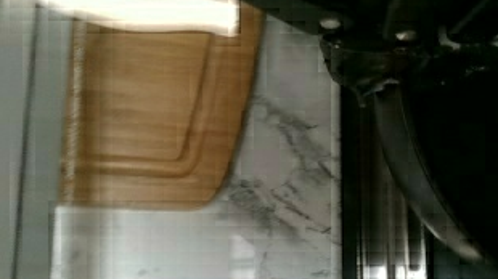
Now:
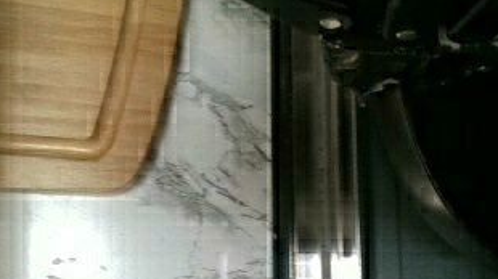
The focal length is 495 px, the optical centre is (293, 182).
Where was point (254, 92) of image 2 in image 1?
[319, 112]
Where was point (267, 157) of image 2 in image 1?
[331, 174]
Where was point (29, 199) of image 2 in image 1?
[119, 214]
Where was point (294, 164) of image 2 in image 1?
[364, 183]
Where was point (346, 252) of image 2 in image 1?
[412, 265]
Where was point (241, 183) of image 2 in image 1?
[307, 198]
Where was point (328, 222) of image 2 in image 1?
[393, 234]
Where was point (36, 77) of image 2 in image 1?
[129, 102]
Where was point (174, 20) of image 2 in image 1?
[251, 48]
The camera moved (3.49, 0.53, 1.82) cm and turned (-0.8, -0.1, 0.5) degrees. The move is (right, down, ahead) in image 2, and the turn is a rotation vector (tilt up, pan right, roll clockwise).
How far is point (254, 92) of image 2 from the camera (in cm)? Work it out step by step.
Match in image 1: (319, 112)
Lens distortion: small
Corrected for the turn = (319, 112) rotated by (0.8, 0.1, -0.5) degrees = (319, 105)
Disparity in x = 319 - 254 = 65 px
Pixels from centre = 319 - 293 = 26 px
Depth = (focal length * move right - pixels from centre * move ahead) / disparity = (495 * 3.49 - 26 * 1.82) / 65 = (1727.55 - 47.32) / 65 = 1680.23 / 65 = 25.8 cm
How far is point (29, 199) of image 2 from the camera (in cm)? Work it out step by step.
Match in image 1: (119, 214)
Lens distortion: small
Corrected for the turn = (119, 214) rotated by (0.8, 0.1, -0.5) degrees = (120, 209)
Disparity in x = 120 - 29 = 91 px
Pixels from centre = 120 - 293 = -173 px
Depth = (focal length * move right - pixels from centre * move ahead) / disparity = (495 * 3.49 - (-173) * 1.82) / 91 = (1727.55 - (-314.86)) / 91 = 2042.41 / 91 = 22.4 cm
